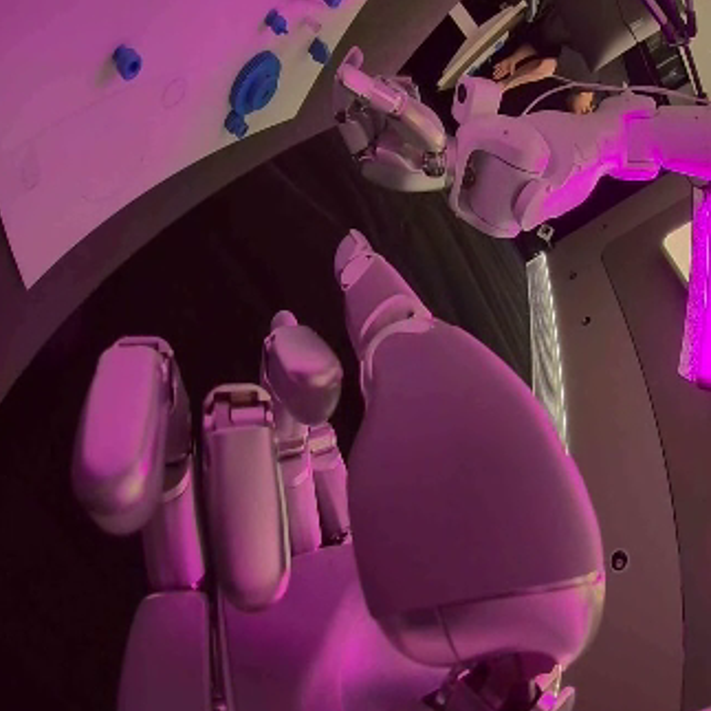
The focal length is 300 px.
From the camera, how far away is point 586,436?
126.5 centimetres

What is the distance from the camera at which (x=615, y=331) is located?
1460 millimetres

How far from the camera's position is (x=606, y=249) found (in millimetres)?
1907

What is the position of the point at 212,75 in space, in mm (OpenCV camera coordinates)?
(-123, -191, 194)

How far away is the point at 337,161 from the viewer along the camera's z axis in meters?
1.13

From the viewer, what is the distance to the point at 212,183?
353mm

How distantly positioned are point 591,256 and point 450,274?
166.5 cm

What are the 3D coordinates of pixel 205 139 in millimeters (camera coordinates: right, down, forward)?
(-158, -182, 259)

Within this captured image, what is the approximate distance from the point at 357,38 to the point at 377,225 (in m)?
0.84

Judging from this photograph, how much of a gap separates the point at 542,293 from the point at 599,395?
1139mm

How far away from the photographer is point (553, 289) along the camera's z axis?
217.9 cm

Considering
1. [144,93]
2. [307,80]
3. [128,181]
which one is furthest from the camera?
[307,80]

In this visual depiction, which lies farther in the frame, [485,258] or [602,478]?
[485,258]

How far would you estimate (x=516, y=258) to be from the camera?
2576 mm

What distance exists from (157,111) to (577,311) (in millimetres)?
2448

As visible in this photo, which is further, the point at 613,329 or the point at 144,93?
the point at 613,329

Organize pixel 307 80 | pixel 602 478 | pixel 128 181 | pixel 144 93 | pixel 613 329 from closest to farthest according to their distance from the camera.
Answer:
pixel 144 93
pixel 128 181
pixel 307 80
pixel 602 478
pixel 613 329

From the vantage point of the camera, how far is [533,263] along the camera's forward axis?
259.5 centimetres

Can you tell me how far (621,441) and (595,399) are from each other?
0.29m

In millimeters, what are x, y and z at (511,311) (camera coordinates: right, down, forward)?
(1154, -270, 1997)

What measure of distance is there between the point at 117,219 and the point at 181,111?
0.339 ft

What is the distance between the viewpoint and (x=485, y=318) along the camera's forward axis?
63.92 inches
